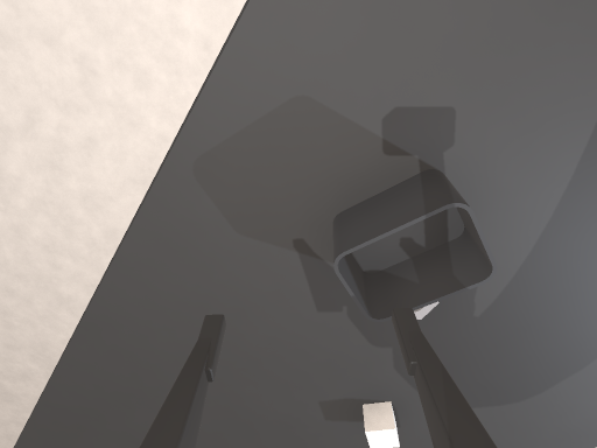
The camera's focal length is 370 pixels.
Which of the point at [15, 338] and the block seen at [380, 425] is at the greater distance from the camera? The point at [15, 338].
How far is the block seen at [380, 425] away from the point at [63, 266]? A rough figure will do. About 116 centimeters, straight-line.
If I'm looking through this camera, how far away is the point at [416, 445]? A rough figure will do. I'd say 42 centimeters.
